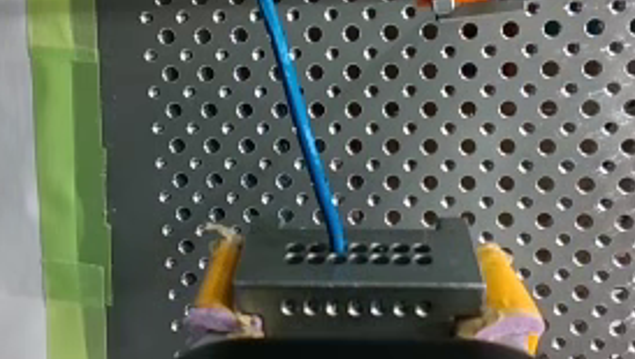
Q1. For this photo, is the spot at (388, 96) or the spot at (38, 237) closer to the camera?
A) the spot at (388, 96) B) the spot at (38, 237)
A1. A

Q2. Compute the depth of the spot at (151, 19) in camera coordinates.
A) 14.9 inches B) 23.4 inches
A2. A

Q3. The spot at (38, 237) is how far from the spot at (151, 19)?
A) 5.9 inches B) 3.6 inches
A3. A

